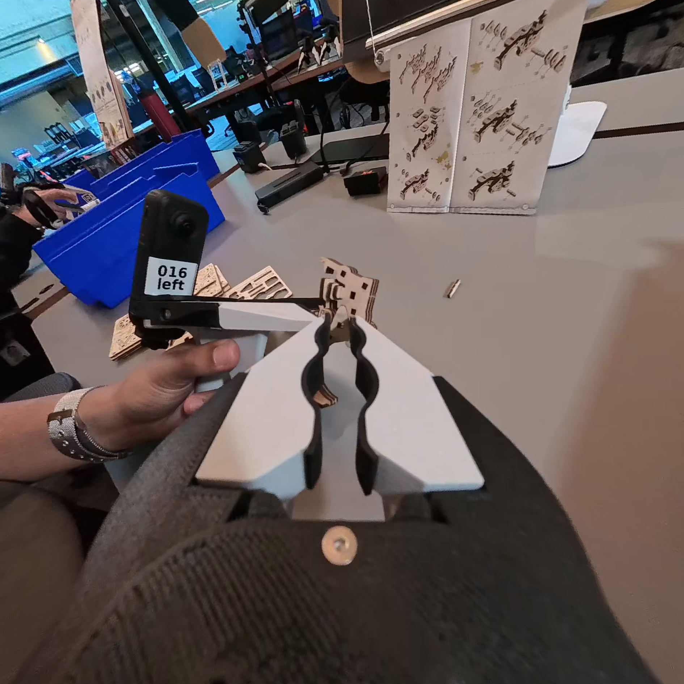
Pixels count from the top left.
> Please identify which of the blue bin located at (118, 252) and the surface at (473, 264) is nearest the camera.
the surface at (473, 264)
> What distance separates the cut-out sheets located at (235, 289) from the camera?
39.3 centimetres
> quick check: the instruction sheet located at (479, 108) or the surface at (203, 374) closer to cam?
the surface at (203, 374)
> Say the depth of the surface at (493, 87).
27.8 centimetres
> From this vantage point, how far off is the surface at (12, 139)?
421.2 centimetres
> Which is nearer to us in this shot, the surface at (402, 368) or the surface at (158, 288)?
the surface at (402, 368)
